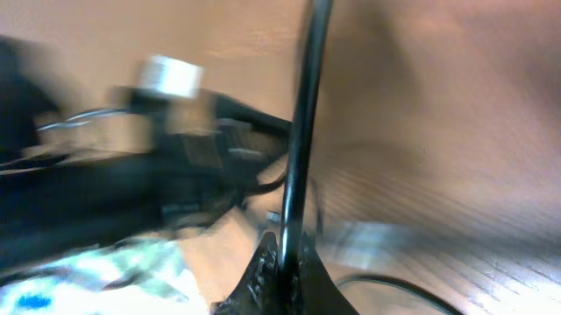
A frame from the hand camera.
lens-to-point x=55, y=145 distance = 16.3 cm
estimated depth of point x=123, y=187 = 16.5 cm
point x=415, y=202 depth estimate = 20.8 cm
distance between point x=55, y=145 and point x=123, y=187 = 4.6 cm
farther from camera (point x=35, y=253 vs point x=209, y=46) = point x=209, y=46
